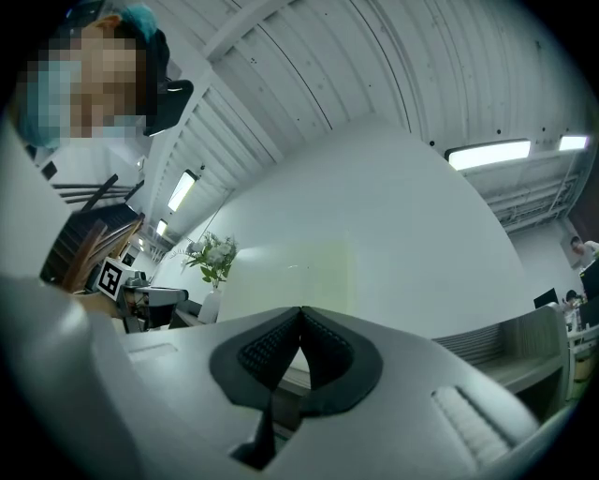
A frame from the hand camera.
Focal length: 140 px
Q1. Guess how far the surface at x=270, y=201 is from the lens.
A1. 82.6 cm.

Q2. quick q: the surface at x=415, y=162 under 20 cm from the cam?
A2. No.

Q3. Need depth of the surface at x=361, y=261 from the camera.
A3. 30.6 cm.

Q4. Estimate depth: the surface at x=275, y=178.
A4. 105.7 cm.

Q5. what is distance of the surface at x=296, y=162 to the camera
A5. 103.0 cm.

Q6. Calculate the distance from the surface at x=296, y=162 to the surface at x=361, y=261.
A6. 98.7 cm.

